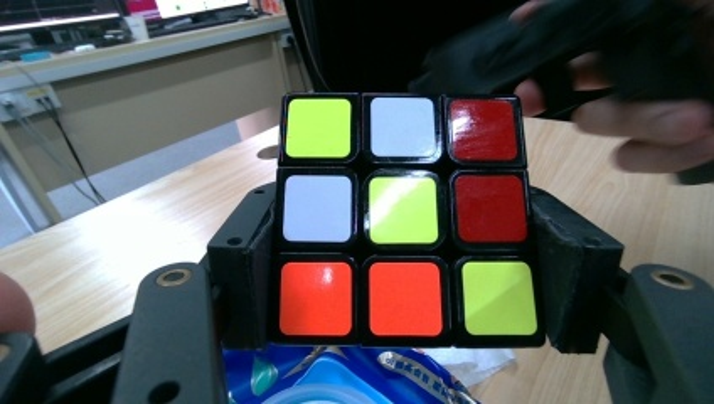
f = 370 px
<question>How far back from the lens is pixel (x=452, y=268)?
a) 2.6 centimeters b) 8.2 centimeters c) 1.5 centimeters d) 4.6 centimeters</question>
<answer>b) 8.2 centimeters</answer>
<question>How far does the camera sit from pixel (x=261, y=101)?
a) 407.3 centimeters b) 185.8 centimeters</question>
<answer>b) 185.8 centimeters</answer>
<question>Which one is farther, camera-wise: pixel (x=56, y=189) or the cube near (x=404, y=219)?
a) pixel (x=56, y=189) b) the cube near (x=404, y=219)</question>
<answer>a) pixel (x=56, y=189)</answer>
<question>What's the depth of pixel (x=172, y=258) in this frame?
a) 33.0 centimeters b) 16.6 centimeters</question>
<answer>a) 33.0 centimeters</answer>
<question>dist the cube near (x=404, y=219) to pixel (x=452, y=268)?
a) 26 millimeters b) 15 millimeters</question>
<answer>b) 15 millimeters</answer>
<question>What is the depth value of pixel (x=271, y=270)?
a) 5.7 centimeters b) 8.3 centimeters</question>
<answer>b) 8.3 centimeters</answer>
